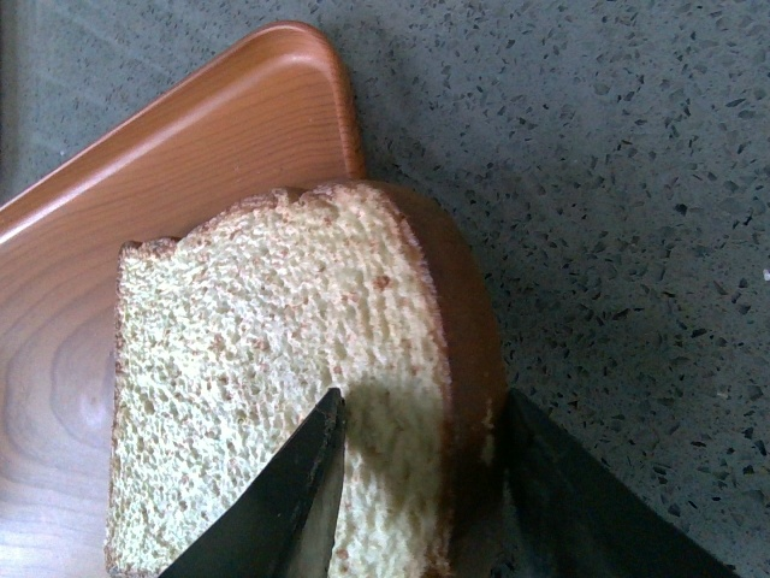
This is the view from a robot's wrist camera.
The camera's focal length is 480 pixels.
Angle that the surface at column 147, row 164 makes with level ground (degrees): 0
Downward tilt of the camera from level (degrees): 59
